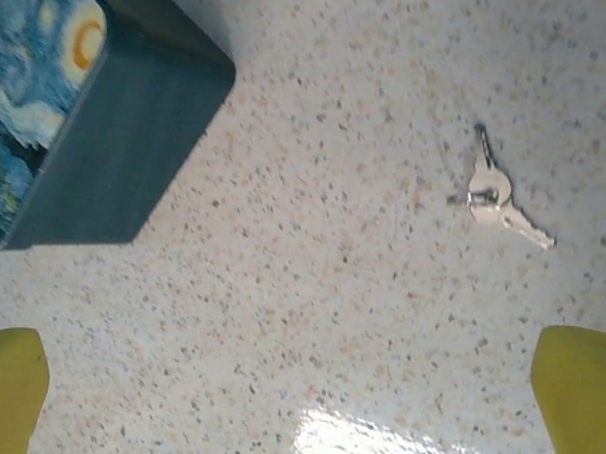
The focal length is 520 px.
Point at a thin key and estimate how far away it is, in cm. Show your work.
Position in the image: (513, 219)
Endpoints: (500, 209), (547, 248)
Size in the image = √((547 - 500)² + (248 - 209)²) = 61 px
Physical size ≈ 1.9 cm
Distance from the camera = focal length · physical size / size in the image = 520 · 1.9 / 61 = 16.2 cm
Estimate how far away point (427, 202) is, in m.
0.194
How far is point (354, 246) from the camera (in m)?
0.210
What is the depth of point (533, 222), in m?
0.171
